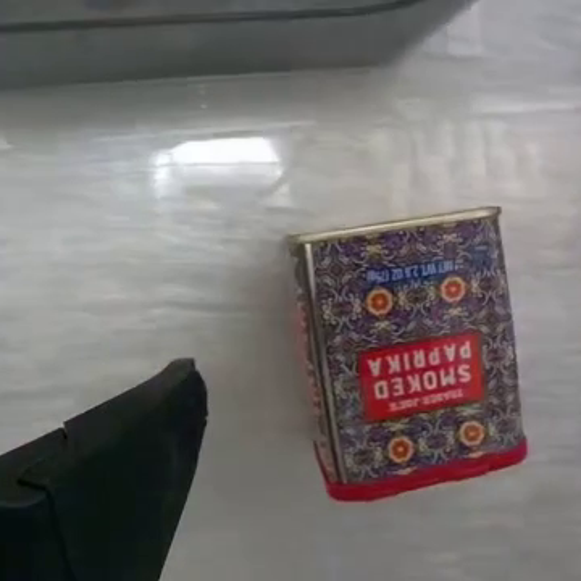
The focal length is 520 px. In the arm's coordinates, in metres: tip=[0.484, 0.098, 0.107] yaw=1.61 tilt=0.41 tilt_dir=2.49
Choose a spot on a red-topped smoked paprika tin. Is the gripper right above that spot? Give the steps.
Red-topped smoked paprika tin: at (415, 352)
Going straight down, the gripper lands at: (341, 356)
Error right in the image ≈ 0.023 m
Error up in the image ≈ 0.000 m
Image right, in the arm's axes = (cos(yaw), sin(yaw)) = (cos(1.61), sin(1.61)) = (-0.039, 0.999)
Image up, in the arm's axes = (-sin(yaw), cos(yaw)) = (-0.999, -0.039)
Move = error right × image right + error up × image up = 0.023 × (-0.039, 0.999) + 0.000 × (-0.999, -0.039) = (-0.001, 0.023) m
New position = tip + move = (0.484, 0.098) + (-0.001, 0.023) = (0.483, 0.121) m
Distance to move = √((-0.001)² + 0.023²) = 0.023 m
Lined up (within 0.02 m)? 0.023 ≥ 0.02, so no
